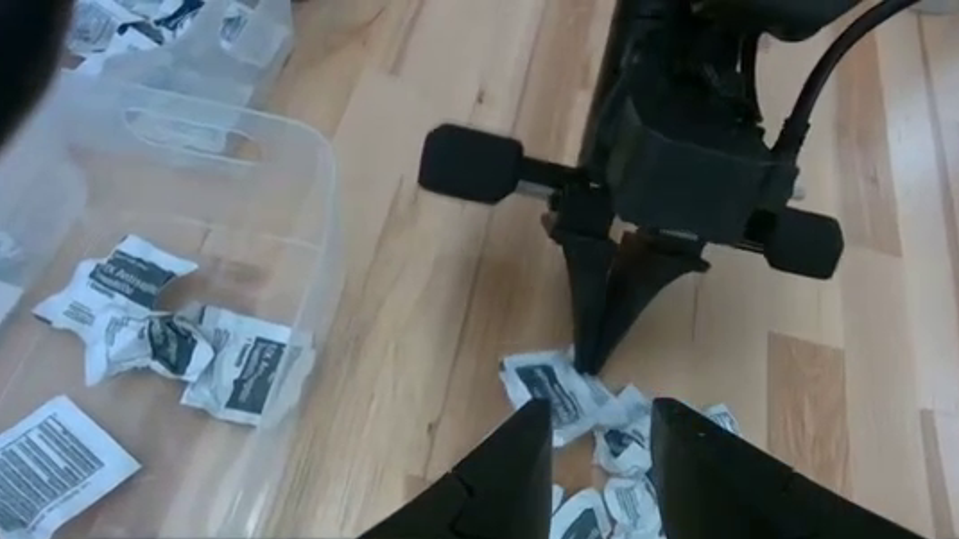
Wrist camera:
Q: State the gripper-frame displacement from the fingertips to the white printed paper packet at pixel (52, 464). [centimetres] Format: JSON Positive means right and up and forward.
A: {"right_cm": -21.2, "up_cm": -7.5, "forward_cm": 10.1}
